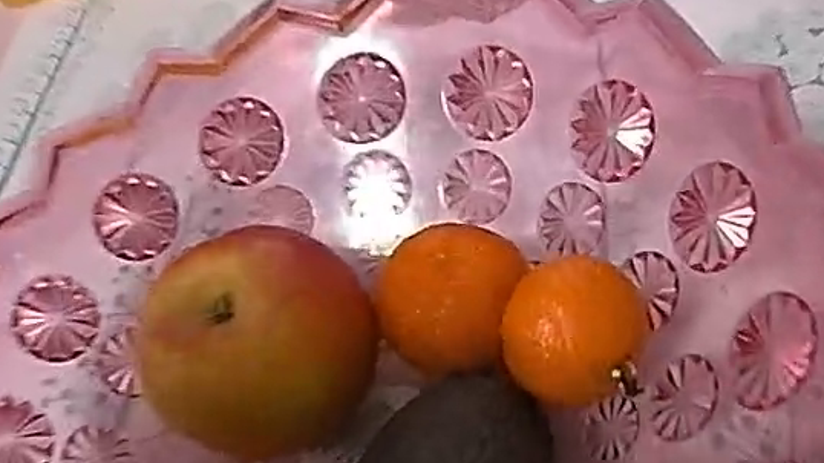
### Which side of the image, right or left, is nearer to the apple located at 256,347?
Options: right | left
left

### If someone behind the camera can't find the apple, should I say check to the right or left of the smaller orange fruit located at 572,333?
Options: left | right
left

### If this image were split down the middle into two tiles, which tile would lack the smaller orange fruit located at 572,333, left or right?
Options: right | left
left

